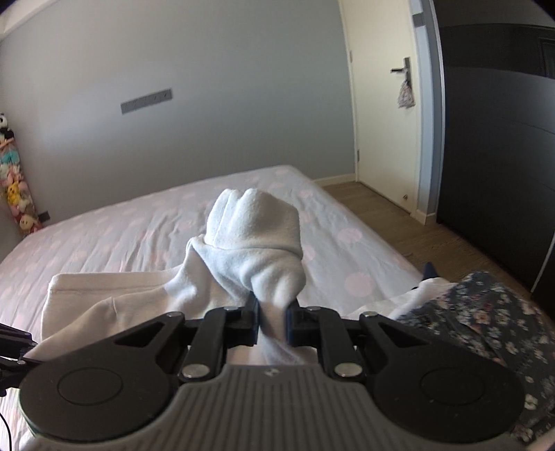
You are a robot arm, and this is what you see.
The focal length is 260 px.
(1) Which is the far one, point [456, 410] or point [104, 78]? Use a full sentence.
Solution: Comparing point [104, 78] and point [456, 410], the more distant object is point [104, 78].
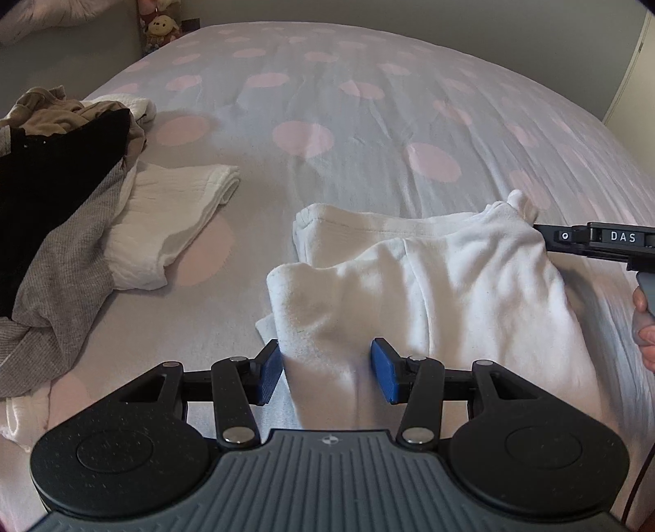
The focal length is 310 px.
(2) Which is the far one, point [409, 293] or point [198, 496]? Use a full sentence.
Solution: Comparing point [198, 496] and point [409, 293], the more distant object is point [409, 293].
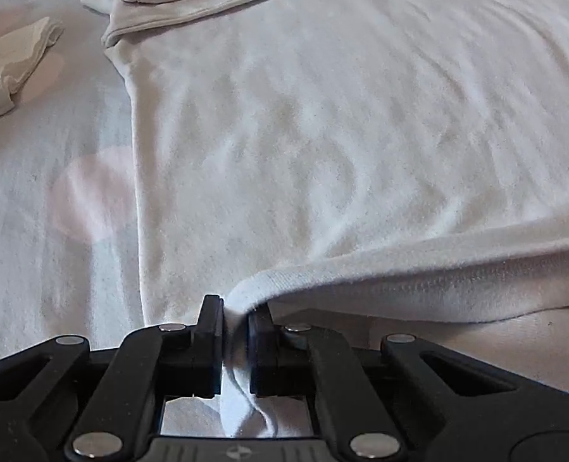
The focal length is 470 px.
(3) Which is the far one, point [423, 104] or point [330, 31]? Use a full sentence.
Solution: Comparing point [330, 31] and point [423, 104], the more distant object is point [330, 31].
